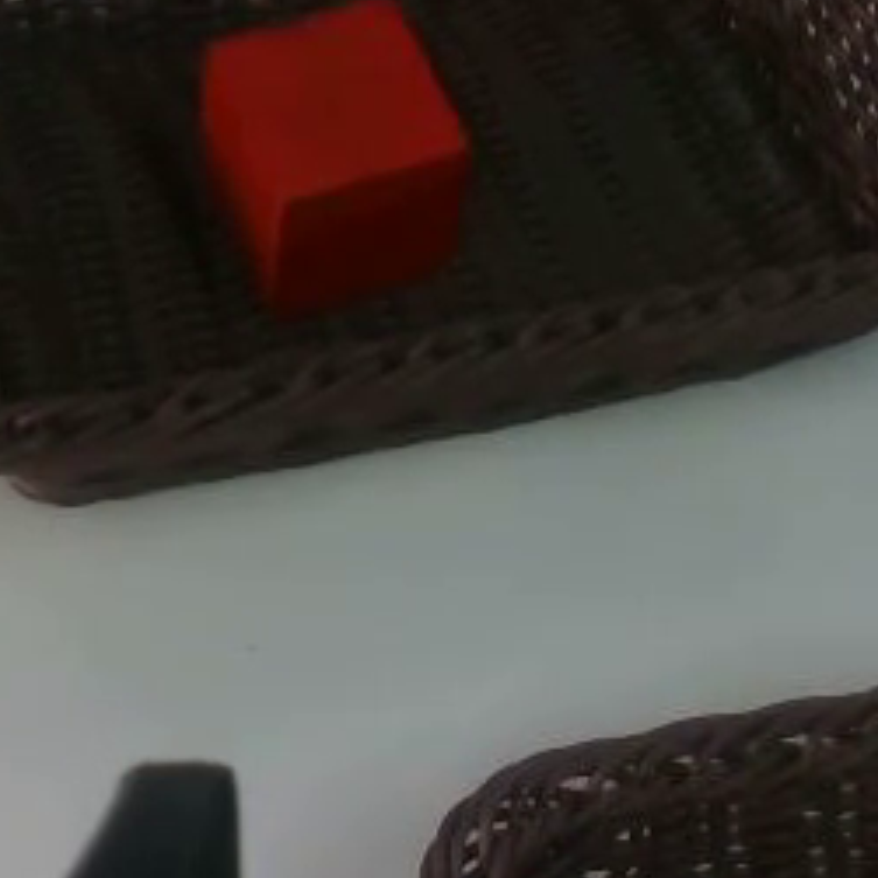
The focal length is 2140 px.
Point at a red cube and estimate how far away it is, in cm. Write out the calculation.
Position in the image: (334, 152)
Edge pixels: (293, 22), (381, 288)
Span in the image = sqrt((381 - 293)**2 + (288 - 22)**2) = 280 px
Actual span ~ 6.8 cm
Distance from the camera = focal length * actual span / span in the image = 2140 * 6.8 / 280 = 52.0 cm
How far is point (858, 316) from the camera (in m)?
0.484
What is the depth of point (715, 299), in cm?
47.5
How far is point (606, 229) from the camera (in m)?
0.550
